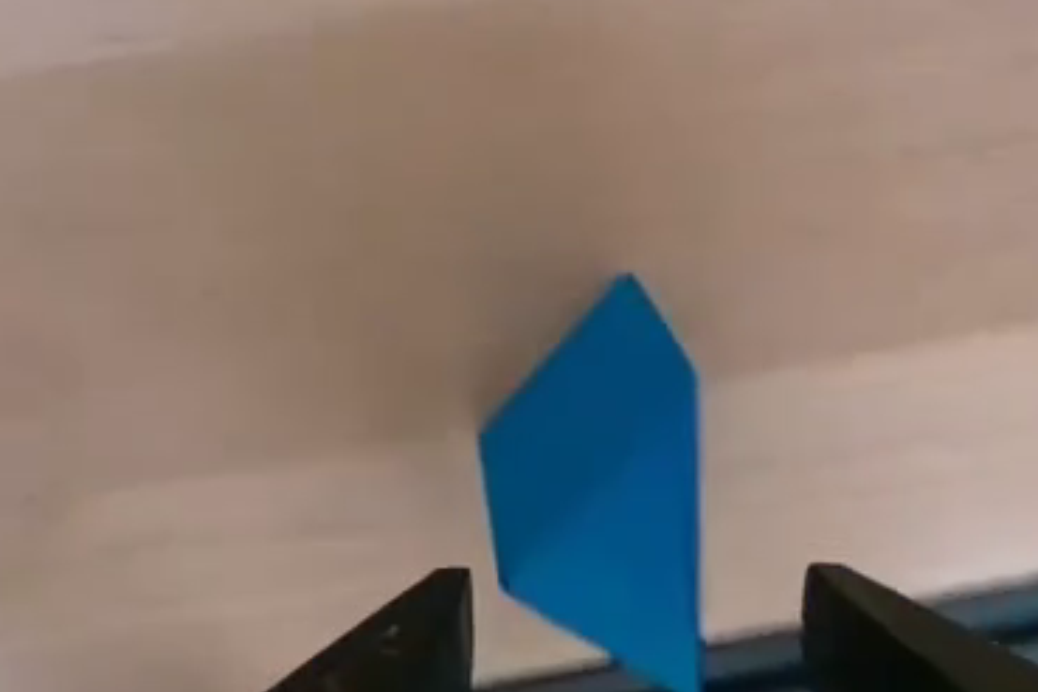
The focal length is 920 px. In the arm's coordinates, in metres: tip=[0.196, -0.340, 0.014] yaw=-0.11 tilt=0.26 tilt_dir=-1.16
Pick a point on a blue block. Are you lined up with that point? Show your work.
Blue block: pixel (589, 440)
Where the gripper would land: (603, 527)
Offset right in the image ≈ -0.005 m
Offset up in the image ≈ 0.025 m
Image right, in the arm's axes = (cos(yaw), sin(yaw)) = (cos(-0.11), sin(-0.11)) = (0.994, -0.110)
Image up, in the arm's axes = (-sin(yaw), cos(yaw)) = (0.110, 0.994)
Move = offset right × image right + offset up × image up = -0.005 × (0.994, -0.110) + 0.025 × (0.110, 0.994) = (-0.002, 0.025) m
Target = tip + move = (0.196, -0.340) + (-0.002, 0.025) = (0.194, -0.315) m
Distance to move = √((-0.002)² + 0.025²) = 0.025 m
Lined up (within 0.02 m)? 0.025 ≥ 0.02, so no
